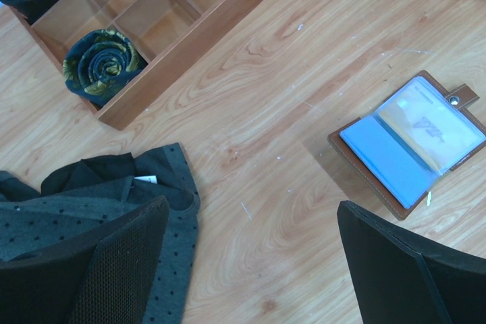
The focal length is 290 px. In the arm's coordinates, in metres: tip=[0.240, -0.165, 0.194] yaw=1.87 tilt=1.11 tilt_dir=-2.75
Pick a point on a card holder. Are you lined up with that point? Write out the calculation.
Card holder: at (462, 97)
Going straight down, the gripper lands at: (284, 218)
Error right in the picture ~ 0.189 m
Error up in the picture ~ 0.126 m
Picture right, in the arm's axes = (cos(yaw), sin(yaw)) = (cos(1.87), sin(1.87)) = (-0.295, 0.956)
Picture up, in the arm's axes = (-sin(yaw), cos(yaw)) = (-0.956, -0.295)
Move = error right * picture right + error up * picture up = 0.189 * (-0.295, 0.956) + 0.126 * (-0.956, -0.295) = (-0.176, 0.144) m
Goal = tip + move = (0.240, -0.165) + (-0.176, 0.144) = (0.064, -0.021) m
Length of the move = sqrt((-0.176)**2 + 0.144**2) = 0.227 m
Lined up (within 0.02 m)? 0.227 >= 0.02, so no
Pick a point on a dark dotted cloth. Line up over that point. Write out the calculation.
Dark dotted cloth: at (19, 219)
Going straight down, the gripper lands at: (284, 218)
Error right in the picture ~ -0.266 m
Error up in the picture ~ -0.009 m
Picture right, in the arm's axes = (cos(yaw), sin(yaw)) = (cos(1.87), sin(1.87)) = (-0.295, 0.956)
Picture up, in the arm's axes = (-sin(yaw), cos(yaw)) = (-0.956, -0.295)
Move = error right * picture right + error up * picture up = -0.266 * (-0.295, 0.956) + (-0.009) * (-0.956, -0.295) = (0.087, -0.252) m
Goal = tip + move = (0.240, -0.165) + (0.087, -0.252) = (0.327, -0.417) m
Length of the move = sqrt(0.087**2 + (-0.252)**2) = 0.267 m
Lined up to begin with (within 0.02 m)? 0.267 >= 0.02, so no
